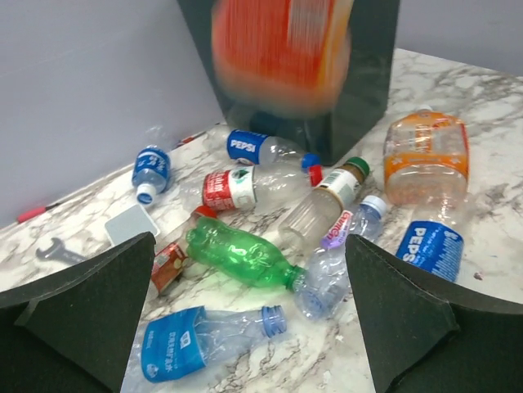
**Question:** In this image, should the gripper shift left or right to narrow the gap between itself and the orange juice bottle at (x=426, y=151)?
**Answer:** right

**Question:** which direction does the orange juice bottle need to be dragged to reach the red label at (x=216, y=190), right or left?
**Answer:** left

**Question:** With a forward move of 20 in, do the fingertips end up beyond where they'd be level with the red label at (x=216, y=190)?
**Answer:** yep

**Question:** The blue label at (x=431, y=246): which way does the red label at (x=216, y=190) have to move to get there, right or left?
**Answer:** right

